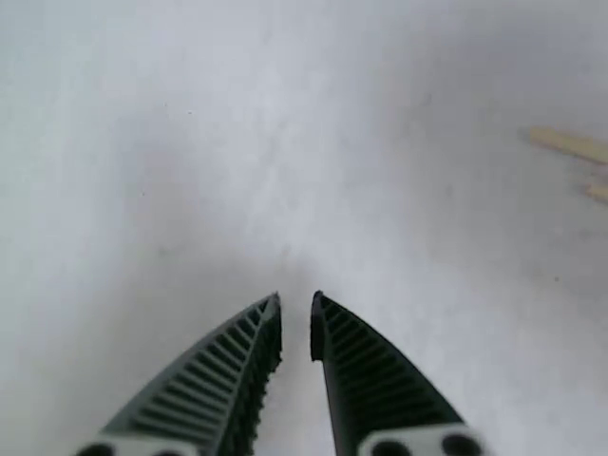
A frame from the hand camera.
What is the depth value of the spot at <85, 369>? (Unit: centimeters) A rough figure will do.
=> The camera is 17 centimeters from the spot at <85, 369>.
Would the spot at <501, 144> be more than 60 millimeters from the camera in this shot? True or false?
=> True.
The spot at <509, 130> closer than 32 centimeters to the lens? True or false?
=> True.
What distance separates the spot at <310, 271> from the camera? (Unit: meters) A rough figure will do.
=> I'd estimate 0.16 meters.
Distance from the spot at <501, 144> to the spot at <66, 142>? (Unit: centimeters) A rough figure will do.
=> ~19 centimeters
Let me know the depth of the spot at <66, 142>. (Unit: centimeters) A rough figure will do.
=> Approximately 20 centimeters.
